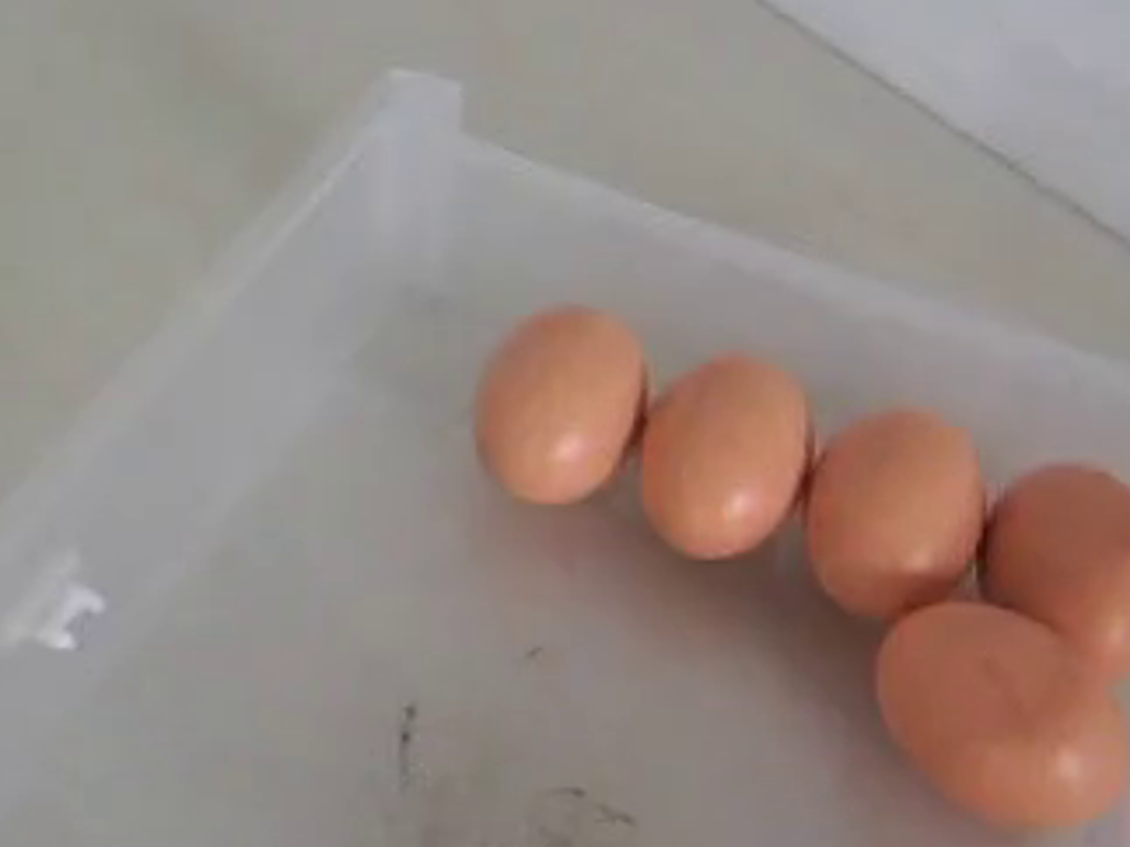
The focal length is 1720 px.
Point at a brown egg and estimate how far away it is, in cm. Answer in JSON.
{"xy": [995, 705], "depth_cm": 36.9}
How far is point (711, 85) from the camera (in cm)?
58.9
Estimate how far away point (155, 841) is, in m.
0.381
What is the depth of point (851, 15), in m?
0.591
